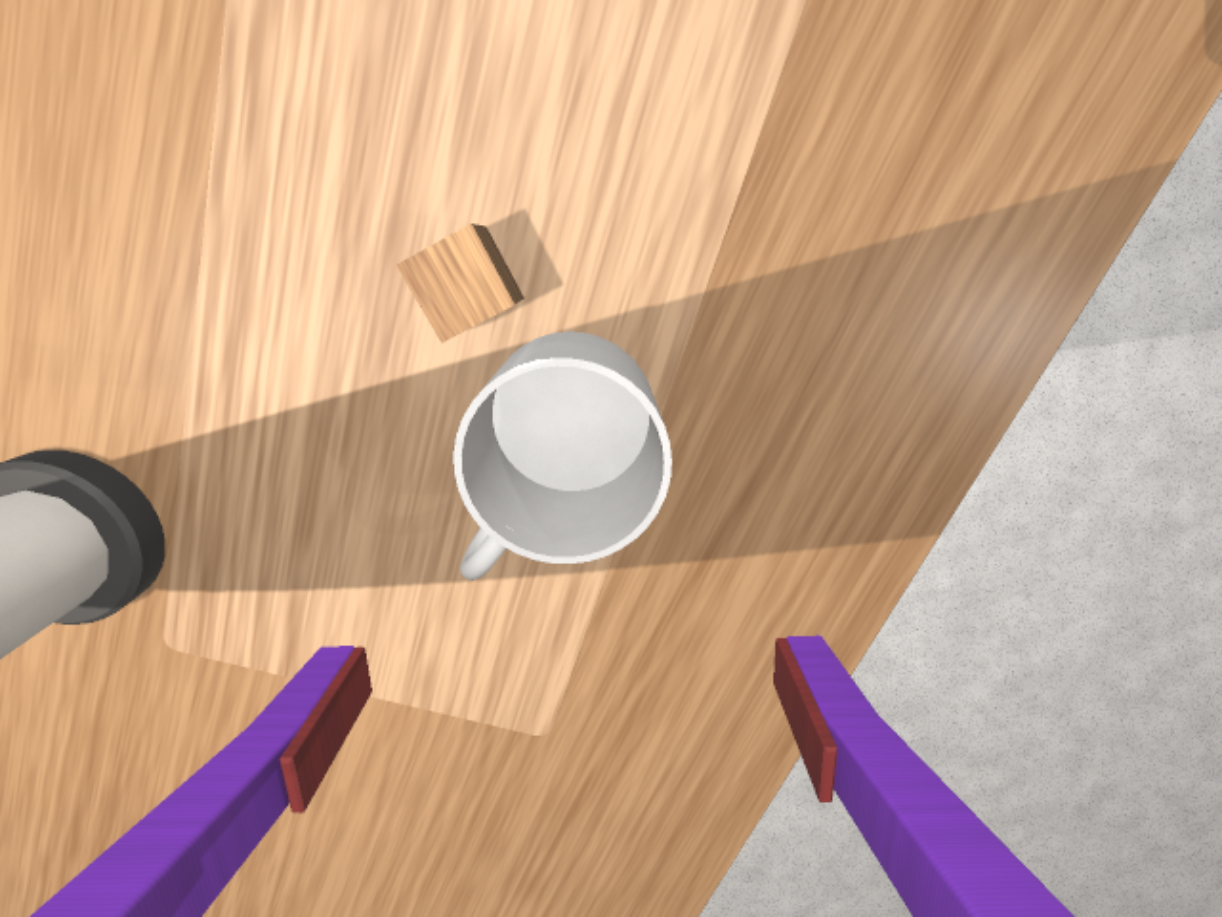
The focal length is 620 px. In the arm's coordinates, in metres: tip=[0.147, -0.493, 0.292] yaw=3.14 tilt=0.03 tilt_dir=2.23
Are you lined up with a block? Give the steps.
Block: at (461, 281)
Where the gripper would land: (587, 415)
Error right in the picture ≈ -0.049 m
Error up in the picture ≈ 0.066 m
Picture right, in the arm's axes = (cos(yaw), sin(yaw)) = (cos(3.14), sin(3.14)) = (-1.000, 0.002)
Picture up, in the arm's axes = (-sin(yaw), cos(yaw)) = (-0.002, -1.000)
Move = error right × picture right + error up × picture up = -0.049 × (-1.000, 0.002) + 0.066 × (-0.002, -1.000) = (0.049, -0.066) m
Goal = tip + move = (0.147, -0.493) + (0.049, -0.066) = (0.196, -0.559) m
Length of the move = √(0.049² + (-0.066)²) = 0.082 m
Lined up (within 0.02 m)? 0.082 ≥ 0.02, so no
